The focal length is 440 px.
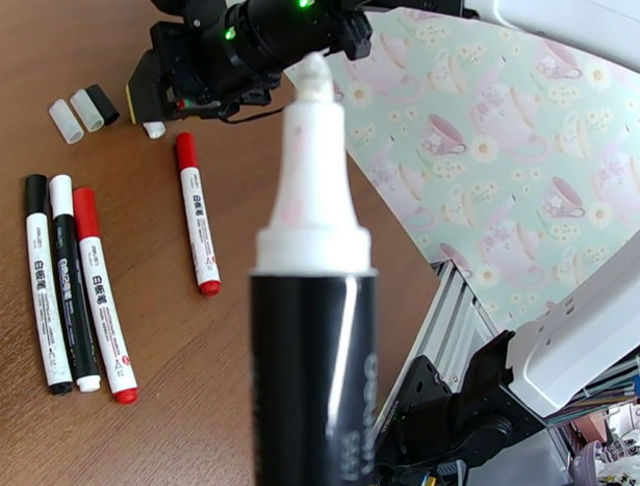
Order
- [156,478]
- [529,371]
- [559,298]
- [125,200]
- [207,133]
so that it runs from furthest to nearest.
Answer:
[559,298], [207,133], [125,200], [529,371], [156,478]

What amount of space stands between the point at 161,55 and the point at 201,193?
11.9 cm

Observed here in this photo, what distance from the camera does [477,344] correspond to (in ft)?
1.89

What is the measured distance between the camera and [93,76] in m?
0.33

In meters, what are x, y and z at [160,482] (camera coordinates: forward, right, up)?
(0.222, -0.097, -0.142)

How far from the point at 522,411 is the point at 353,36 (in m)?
0.28

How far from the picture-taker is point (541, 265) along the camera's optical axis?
22.83 inches

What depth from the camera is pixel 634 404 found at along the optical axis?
92.3 centimetres

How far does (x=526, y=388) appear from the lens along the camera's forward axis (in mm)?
280

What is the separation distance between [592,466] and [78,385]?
831 mm

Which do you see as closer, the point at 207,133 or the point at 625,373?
the point at 207,133

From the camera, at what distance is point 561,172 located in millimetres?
518

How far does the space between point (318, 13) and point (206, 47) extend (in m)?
0.09

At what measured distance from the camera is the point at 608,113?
1.490ft

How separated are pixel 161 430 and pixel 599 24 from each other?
34.6cm

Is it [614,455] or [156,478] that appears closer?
[156,478]

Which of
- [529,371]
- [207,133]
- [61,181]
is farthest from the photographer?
[207,133]

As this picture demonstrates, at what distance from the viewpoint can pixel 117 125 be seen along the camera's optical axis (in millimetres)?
326

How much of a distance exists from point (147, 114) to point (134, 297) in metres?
0.13

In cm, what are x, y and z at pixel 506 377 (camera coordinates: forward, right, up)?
(29.3, 13.9, -9.7)

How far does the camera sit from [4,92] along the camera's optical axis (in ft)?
0.84

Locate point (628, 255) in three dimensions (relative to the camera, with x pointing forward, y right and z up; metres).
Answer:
(0.243, 0.212, -0.004)

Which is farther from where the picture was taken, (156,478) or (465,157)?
(465,157)
